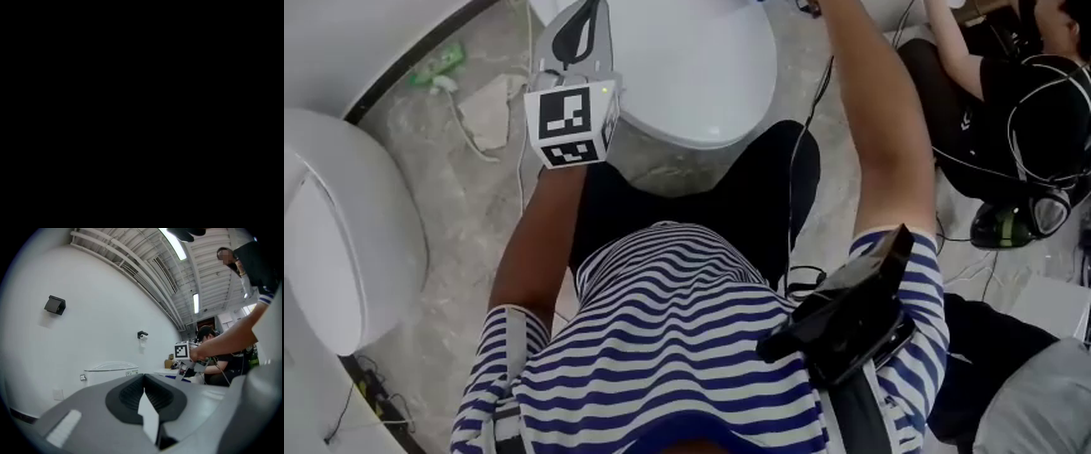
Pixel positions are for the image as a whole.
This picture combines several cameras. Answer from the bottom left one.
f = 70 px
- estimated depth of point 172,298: 238 cm
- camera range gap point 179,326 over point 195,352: 370 cm
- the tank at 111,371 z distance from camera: 35 cm
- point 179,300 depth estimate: 241 cm
